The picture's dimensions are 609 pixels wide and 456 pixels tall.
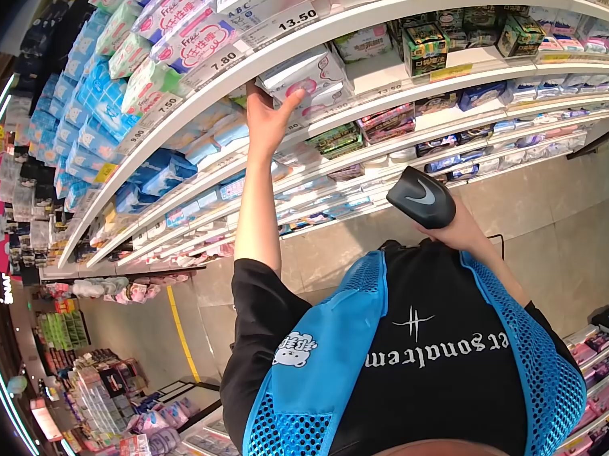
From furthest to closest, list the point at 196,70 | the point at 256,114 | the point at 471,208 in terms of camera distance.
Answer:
the point at 471,208
the point at 256,114
the point at 196,70

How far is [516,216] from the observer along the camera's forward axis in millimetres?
1131

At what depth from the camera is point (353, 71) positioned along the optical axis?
0.428 meters

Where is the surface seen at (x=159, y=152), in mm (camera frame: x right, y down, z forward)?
(-317, -159, 453)

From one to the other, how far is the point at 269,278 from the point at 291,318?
8.5cm

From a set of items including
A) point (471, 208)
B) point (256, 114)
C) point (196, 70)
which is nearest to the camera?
point (196, 70)

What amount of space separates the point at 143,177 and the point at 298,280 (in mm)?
1347

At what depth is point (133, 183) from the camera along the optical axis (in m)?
0.523

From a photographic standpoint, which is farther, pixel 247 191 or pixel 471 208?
pixel 471 208

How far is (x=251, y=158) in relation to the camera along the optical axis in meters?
0.380

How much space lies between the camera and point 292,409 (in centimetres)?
17.5

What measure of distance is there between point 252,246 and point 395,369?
0.943 ft

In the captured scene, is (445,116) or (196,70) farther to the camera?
(445,116)

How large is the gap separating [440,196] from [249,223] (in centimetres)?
29.6

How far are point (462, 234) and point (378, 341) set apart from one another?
0.210 meters

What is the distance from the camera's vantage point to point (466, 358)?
0.167 m

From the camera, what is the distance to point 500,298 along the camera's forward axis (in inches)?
8.67

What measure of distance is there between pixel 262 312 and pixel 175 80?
1.100 feet

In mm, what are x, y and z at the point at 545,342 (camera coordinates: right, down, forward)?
(257, 130, 150)

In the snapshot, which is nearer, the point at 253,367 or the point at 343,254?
the point at 253,367

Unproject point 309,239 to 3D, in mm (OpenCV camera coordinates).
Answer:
(32, 79, 1703)

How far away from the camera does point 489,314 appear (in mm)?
203

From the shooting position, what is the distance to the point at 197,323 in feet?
7.909
